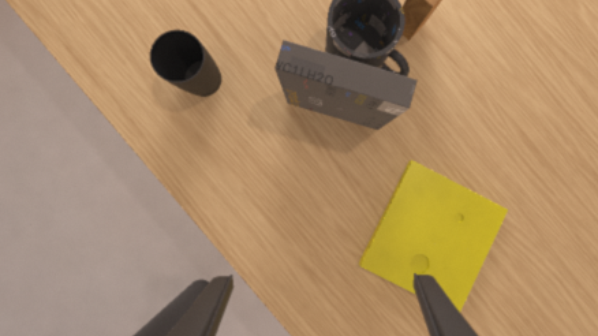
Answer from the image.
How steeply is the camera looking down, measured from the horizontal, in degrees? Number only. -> 87
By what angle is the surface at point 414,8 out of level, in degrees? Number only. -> 90
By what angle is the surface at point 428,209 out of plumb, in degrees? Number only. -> 90
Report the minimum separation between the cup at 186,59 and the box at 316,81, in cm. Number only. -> 7.8
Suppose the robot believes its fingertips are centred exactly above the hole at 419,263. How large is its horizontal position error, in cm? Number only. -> 14.2
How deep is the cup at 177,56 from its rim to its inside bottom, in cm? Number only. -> 7.9
